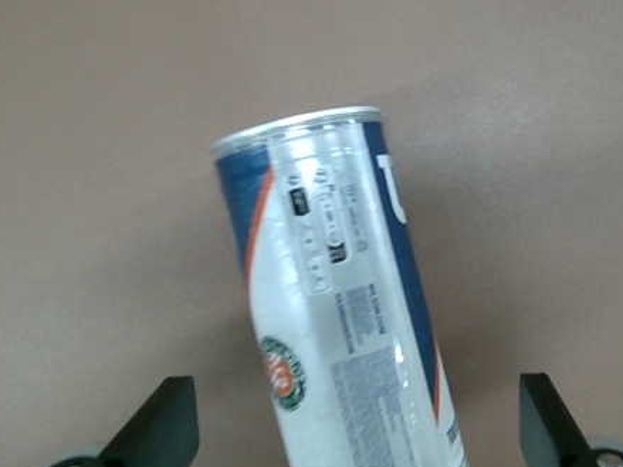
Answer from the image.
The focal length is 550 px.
> How far the fingers are from the can at pixel [365, 409] in cm? A rough figure will do. Write numbers in words.
five centimetres
